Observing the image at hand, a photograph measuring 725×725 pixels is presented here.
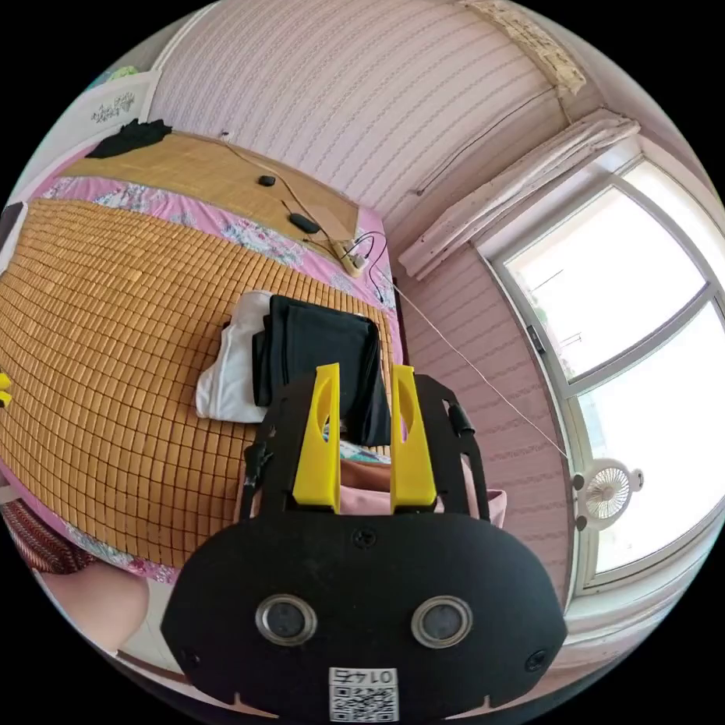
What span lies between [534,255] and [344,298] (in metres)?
1.477

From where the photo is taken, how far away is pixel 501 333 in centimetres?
117.4

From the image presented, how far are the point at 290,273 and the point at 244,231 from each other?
283 millimetres

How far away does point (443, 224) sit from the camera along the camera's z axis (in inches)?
55.31

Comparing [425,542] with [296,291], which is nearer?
[425,542]

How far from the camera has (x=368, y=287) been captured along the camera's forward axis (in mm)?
1016

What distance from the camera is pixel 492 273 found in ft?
4.270

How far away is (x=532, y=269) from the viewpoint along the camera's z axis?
120.8cm

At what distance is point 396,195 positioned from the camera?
1.424 meters

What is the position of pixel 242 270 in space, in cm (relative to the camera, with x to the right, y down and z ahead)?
(-38.1, -29.2, 59.7)

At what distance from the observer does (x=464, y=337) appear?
4.620 ft

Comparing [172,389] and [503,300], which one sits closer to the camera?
[172,389]

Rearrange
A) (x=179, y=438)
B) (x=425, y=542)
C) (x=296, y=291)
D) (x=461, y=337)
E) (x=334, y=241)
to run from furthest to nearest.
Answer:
1. (x=461, y=337)
2. (x=334, y=241)
3. (x=296, y=291)
4. (x=179, y=438)
5. (x=425, y=542)

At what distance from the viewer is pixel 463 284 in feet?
4.925

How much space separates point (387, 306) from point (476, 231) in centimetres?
105.6

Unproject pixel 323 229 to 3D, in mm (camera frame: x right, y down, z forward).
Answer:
(-209, -708, 1035)

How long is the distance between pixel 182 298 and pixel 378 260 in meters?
1.062

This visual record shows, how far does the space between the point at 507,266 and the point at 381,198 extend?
1.114 meters

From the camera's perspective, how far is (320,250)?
0.926 m

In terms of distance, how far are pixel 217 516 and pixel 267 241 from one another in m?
0.906

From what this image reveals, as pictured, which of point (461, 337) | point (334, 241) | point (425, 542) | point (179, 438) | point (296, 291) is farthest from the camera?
point (461, 337)

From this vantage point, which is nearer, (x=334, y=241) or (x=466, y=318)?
(x=334, y=241)

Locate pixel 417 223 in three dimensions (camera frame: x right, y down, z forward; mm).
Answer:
(461, -1188, 1614)
